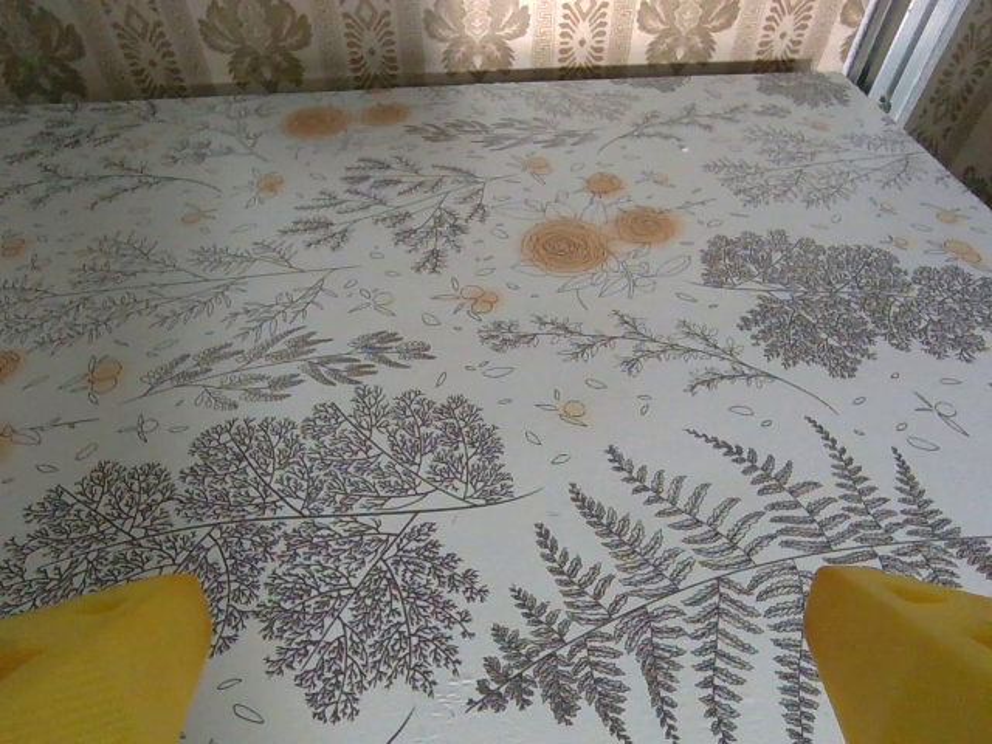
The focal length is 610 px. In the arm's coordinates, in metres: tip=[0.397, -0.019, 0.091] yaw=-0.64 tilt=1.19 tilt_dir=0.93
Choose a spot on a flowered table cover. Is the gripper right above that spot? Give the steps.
Flowered table cover: pixel (504, 394)
Going straight down, the gripper lands at: (509, 727)
Gap right in the image ≈ 0.001 m
Gap up in the image ≈ 0.106 m
Image right, in the arm's axes = (cos(yaw), sin(yaw)) = (cos(-0.64), sin(-0.64)) = (0.802, -0.597)
Image up, in the arm's axes = (-sin(yaw), cos(yaw)) = (0.597, 0.802)
Move = gap right × image right + gap up × image up = 0.001 × (0.802, -0.597) + 0.106 × (0.597, 0.802) = (0.064, 0.084) m
Goal = tip + move = (0.397, -0.019) + (0.064, 0.084) = (0.461, 0.065) m
Distance to move = √(0.064² + 0.084²) = 0.106 m
Lined up (within 0.02 m)? 0.106 ≥ 0.02, so no
